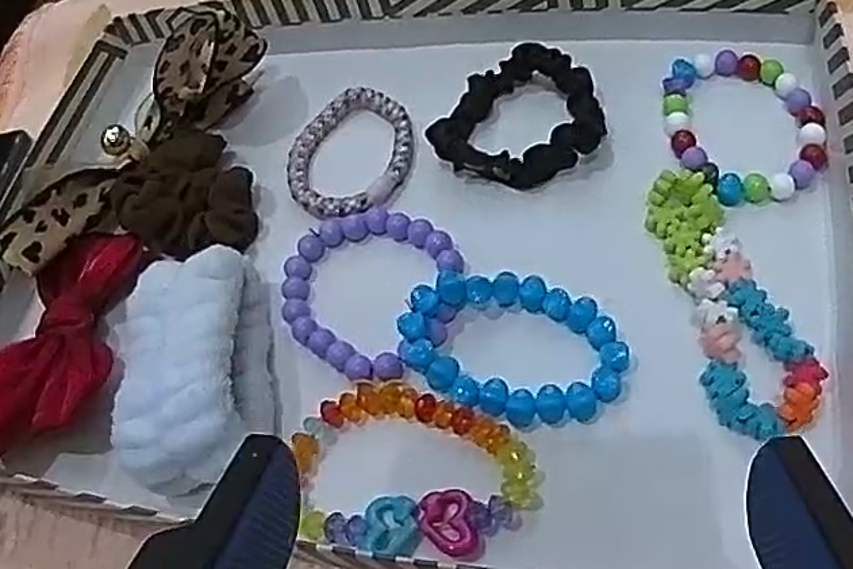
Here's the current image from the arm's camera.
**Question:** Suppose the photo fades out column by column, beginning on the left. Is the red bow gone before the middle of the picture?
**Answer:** yes

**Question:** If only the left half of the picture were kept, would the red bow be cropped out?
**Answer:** no

